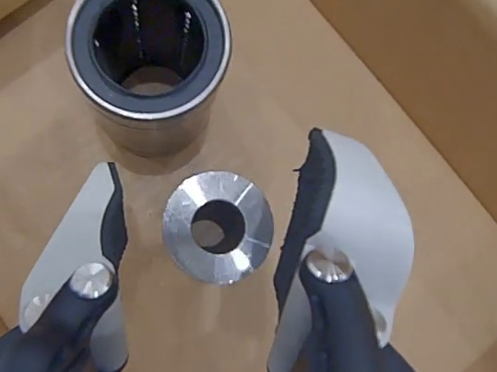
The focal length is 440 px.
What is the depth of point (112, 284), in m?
0.088
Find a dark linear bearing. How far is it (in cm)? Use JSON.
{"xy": [147, 53], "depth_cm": 17.4}
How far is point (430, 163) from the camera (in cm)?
20.2
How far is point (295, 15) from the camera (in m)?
0.208
